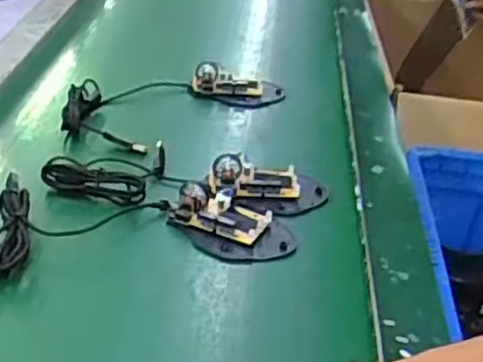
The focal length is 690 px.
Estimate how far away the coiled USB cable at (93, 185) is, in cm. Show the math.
Edge pixels: (40, 171), (146, 196)
Actual size ≈ 9.6 cm
Size in pixels = √((146 - 40)² + (196 - 171)²) = 109 px
Distance from the camera = focal length × actual size / size in pixels = 690 × 9.6 / 109 = 60.8 cm
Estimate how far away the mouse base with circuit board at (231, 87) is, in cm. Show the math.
Edge pixels: (193, 71), (284, 98)
Actual size ≈ 10.7 cm
Size in pixels = √((284 - 193)² + (98 - 71)²) = 95 px
Distance from the camera = focal length × actual size / size in pixels = 690 × 10.7 / 95 = 77.7 cm
